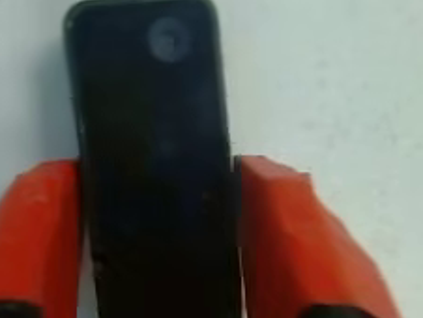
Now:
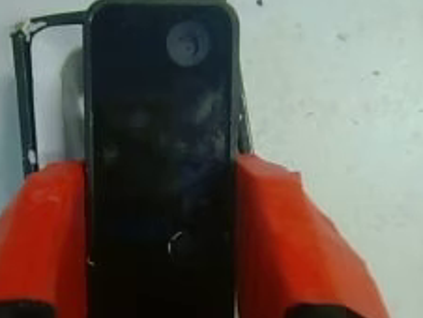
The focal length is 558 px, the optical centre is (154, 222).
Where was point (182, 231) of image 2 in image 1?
moved
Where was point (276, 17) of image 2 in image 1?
out of view
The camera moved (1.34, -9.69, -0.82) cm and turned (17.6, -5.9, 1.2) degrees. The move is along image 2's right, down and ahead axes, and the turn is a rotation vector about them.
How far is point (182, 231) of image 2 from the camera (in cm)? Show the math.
In image 1: it moved, so can't triangulate
Depth ≈ 11.4 cm
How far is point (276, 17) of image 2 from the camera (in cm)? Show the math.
In image 1: out of view, so can't triangulate
Depth ≈ 14.4 cm
